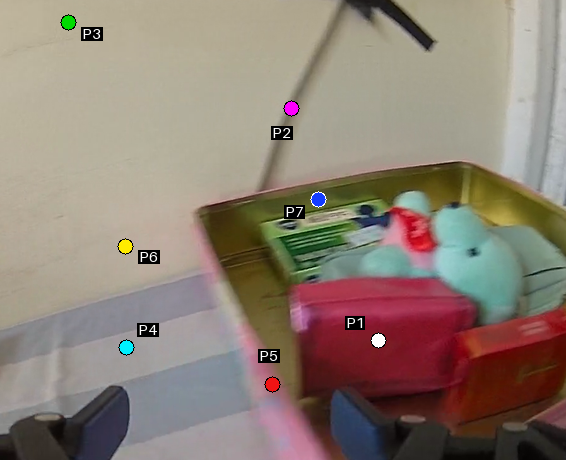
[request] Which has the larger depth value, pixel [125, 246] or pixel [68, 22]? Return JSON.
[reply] {"value": "pixel [125, 246]"}
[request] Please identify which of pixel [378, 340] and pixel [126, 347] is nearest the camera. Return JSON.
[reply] {"value": "pixel [378, 340]"}
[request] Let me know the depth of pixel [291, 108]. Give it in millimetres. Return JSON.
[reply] {"value_mm": 431}
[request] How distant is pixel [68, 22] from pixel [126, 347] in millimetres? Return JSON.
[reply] {"value_mm": 258}
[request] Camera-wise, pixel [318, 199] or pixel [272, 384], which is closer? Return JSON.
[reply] {"value": "pixel [272, 384]"}
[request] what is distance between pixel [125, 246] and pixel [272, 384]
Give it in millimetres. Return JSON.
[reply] {"value_mm": 247}
